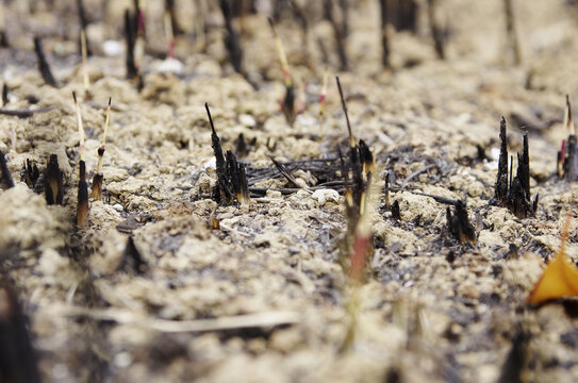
Can u tell how long the charred black stalk located at x=353, y=159 is
[inches] Answer: The estimate for the length of the charred black stalk located at x=353, y=159 is 2.4 in.
